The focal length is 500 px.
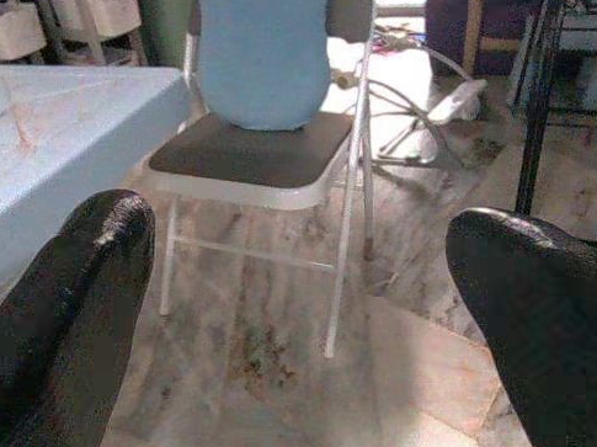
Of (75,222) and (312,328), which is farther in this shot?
(312,328)

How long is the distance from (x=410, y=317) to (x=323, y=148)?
43.6 centimetres

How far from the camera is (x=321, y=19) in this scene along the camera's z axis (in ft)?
3.094

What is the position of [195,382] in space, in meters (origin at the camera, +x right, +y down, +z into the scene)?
(-0.202, 0.310, 0.989)

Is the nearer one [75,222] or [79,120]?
[75,222]

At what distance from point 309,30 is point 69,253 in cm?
95.2

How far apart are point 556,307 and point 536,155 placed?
1237mm

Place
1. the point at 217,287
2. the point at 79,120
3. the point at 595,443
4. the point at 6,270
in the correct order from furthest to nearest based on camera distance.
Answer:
the point at 217,287, the point at 79,120, the point at 6,270, the point at 595,443

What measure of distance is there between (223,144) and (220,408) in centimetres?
49.7

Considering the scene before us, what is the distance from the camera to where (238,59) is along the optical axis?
0.990 metres

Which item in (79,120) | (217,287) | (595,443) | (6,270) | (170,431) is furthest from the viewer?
(217,287)

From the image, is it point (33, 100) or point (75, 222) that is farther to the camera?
point (33, 100)

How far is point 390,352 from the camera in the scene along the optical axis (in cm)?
104.1

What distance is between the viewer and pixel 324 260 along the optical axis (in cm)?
126.2

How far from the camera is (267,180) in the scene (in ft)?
2.829

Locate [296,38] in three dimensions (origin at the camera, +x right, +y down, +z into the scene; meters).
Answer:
(-0.005, -0.357, 0.951)

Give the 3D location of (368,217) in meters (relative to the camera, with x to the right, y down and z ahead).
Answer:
(0.180, -0.017, 1.304)

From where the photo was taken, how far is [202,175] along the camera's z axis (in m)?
0.885

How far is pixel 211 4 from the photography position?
3.229ft

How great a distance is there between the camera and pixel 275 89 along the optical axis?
0.985 m

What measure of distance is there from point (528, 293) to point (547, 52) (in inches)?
48.49

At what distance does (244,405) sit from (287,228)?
530 mm

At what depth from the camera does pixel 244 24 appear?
96.5 centimetres
